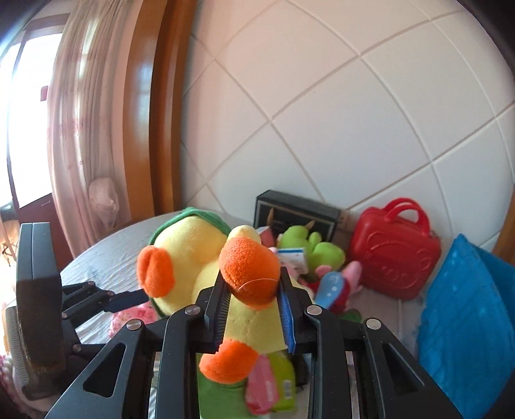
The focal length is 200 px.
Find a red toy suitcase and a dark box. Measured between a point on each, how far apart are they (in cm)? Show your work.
Red toy suitcase: pixel (397, 250), depth ≈ 43.7 cm
Dark box: pixel (292, 210), depth ≈ 60.1 cm
Gap in the image plane ≈ 30.1 cm
Depth gap = 60.1 − 43.7 = 16.4 cm
Total distance = √(gap in the image plane² + depth gap²) = √(30.1² + 16.4²) = 34.3 cm
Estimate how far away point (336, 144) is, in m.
0.578
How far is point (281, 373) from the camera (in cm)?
26.9
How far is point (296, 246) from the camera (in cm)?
52.4
